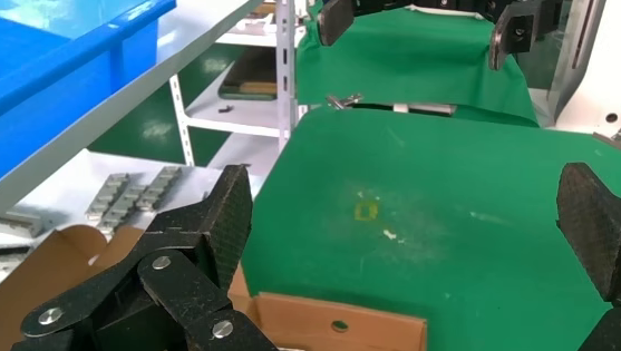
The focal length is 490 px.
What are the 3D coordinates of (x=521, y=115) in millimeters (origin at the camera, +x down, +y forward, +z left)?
(-164, 1260, -577)

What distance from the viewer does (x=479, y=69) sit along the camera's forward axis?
132.9cm

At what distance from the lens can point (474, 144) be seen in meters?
0.82

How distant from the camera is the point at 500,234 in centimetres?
64.5

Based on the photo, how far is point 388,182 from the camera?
0.74 meters

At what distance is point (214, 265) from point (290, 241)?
1.730 ft

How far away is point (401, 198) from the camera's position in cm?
71.1

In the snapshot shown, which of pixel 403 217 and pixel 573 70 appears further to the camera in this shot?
pixel 573 70

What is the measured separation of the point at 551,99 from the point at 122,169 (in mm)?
1781

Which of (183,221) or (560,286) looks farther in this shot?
(560,286)

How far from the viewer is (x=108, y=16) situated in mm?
441

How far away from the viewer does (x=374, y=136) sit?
0.84 metres

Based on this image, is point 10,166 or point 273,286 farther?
point 273,286

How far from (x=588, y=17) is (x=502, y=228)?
139.9 cm

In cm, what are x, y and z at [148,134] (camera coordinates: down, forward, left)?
(-18.4, 220.5, 69.4)

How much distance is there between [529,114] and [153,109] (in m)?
1.74

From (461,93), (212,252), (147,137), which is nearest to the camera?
(212,252)

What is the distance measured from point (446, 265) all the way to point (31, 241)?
23.98 inches

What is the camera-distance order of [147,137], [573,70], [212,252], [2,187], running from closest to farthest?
1. [212,252]
2. [2,187]
3. [573,70]
4. [147,137]

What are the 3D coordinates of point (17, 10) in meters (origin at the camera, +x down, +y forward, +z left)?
(-0.149, 0.458, 0.260)

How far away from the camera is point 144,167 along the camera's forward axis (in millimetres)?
972

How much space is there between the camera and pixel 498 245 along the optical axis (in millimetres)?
628

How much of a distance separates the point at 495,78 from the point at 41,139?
1.21m
